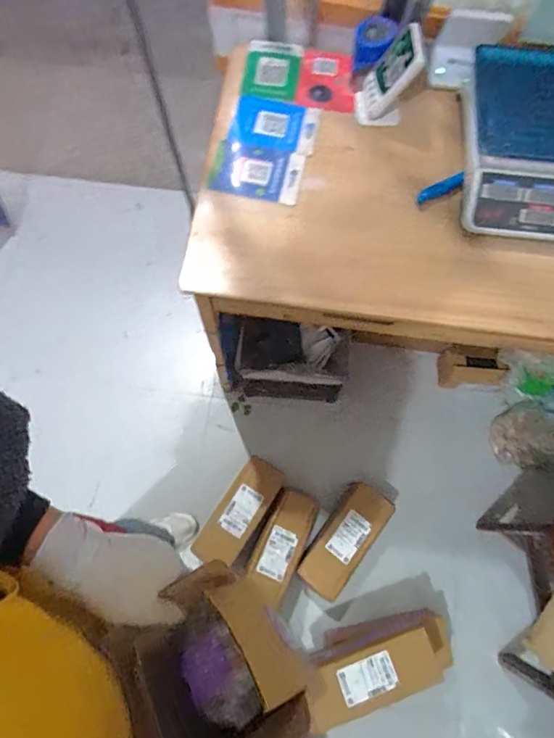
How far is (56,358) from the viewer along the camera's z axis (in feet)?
5.04

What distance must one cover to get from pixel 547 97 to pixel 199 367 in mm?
1153

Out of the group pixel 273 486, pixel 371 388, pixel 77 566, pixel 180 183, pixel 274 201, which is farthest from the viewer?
pixel 180 183

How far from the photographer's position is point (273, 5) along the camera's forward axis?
938mm

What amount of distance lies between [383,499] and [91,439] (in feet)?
3.11

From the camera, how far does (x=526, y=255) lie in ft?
2.57

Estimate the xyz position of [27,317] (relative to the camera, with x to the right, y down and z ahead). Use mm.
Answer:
(-878, -182, 1562)

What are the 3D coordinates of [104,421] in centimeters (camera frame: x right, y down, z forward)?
(-58.2, 17.8, 150.2)

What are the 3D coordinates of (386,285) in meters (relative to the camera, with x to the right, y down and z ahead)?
(0.194, -0.147, 0.788)

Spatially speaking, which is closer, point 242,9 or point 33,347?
point 242,9

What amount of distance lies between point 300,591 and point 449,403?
76.2 centimetres

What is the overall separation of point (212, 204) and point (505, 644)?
1.42 metres

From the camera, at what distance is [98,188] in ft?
5.67

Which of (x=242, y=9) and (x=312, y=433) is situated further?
(x=312, y=433)

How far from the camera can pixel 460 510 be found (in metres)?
1.42

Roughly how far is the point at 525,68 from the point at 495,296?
1.249 ft

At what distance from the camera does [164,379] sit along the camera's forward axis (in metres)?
1.55

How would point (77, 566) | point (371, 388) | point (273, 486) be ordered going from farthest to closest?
1. point (371, 388)
2. point (273, 486)
3. point (77, 566)

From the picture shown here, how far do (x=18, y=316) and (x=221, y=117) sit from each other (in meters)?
1.09

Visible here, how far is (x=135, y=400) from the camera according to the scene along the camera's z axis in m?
1.53

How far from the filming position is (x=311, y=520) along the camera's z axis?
1239 millimetres

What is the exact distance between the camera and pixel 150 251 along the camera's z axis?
5.482 ft

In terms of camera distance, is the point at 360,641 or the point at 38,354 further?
the point at 38,354
